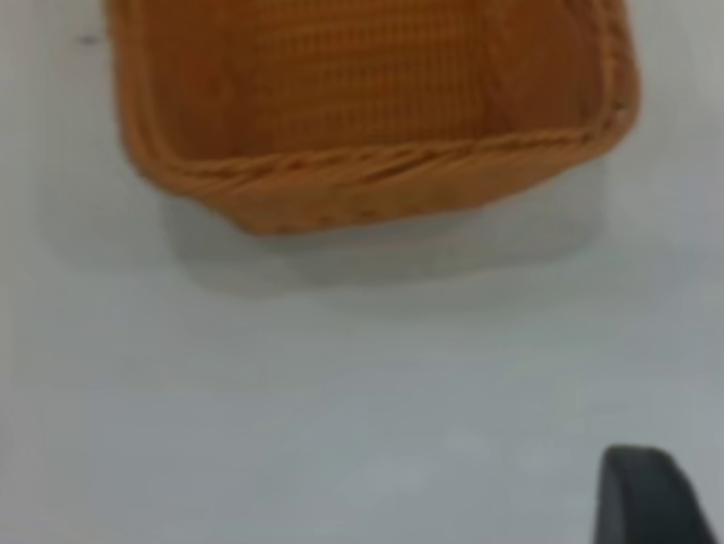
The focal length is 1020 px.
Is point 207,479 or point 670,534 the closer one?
point 670,534

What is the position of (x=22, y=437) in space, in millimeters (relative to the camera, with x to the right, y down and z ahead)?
(-143, 69, 434)

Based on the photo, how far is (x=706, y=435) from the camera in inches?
17.14

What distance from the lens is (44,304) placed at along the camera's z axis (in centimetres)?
45.7

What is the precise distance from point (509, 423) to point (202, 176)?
170mm

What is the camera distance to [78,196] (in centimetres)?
47.8

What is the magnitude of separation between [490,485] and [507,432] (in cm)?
2.4

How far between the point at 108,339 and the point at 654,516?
0.373m

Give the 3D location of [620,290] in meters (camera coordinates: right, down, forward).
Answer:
(0.116, 0.008, 0.461)

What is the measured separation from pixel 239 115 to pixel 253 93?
0.048 ft

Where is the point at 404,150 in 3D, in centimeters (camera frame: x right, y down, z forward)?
(1.6, -4.5, 37.8)

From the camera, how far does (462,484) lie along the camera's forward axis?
1.400ft

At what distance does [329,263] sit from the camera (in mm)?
465

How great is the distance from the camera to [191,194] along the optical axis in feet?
1.212

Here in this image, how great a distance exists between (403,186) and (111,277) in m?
0.156

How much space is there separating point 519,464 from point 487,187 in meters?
0.117

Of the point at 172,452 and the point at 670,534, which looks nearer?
the point at 670,534

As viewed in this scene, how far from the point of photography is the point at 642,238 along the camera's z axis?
0.471m

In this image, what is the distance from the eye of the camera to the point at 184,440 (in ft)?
1.423

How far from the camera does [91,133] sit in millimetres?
490

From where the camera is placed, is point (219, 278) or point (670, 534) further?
point (219, 278)
